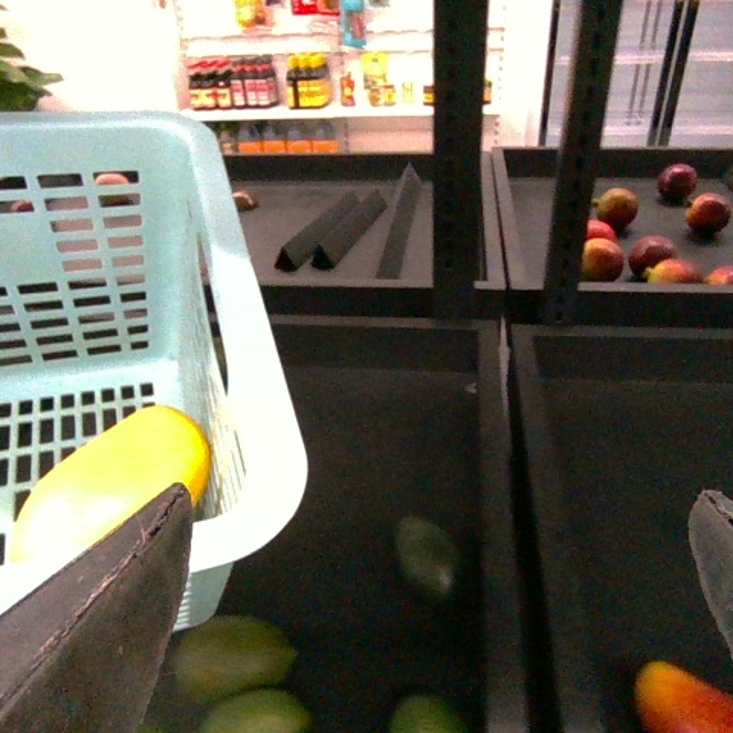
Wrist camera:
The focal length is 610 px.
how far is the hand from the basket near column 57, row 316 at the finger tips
about 386mm

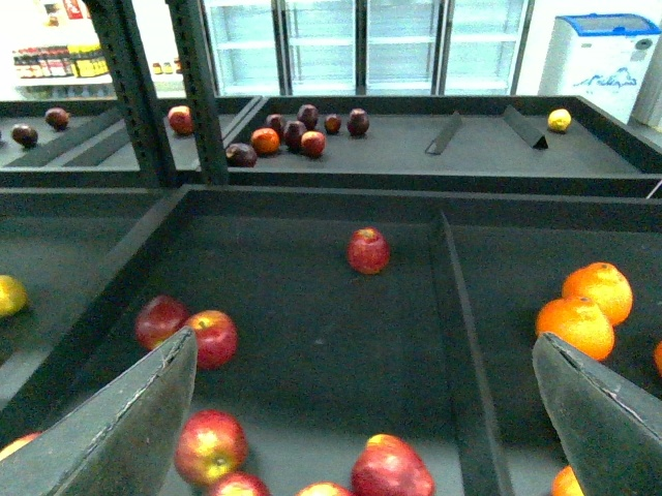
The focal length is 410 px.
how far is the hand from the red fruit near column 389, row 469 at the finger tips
about 370mm

